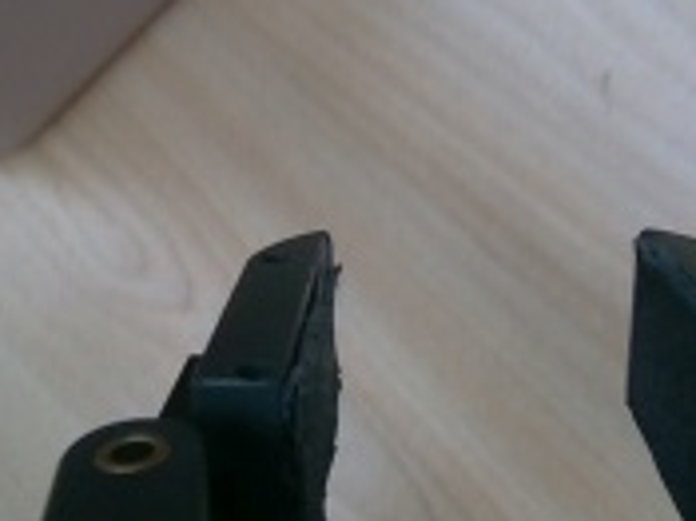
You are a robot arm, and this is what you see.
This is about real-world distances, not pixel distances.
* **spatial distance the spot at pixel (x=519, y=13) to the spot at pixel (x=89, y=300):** 122 mm
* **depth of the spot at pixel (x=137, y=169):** 211 mm
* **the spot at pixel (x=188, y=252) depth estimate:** 206 mm
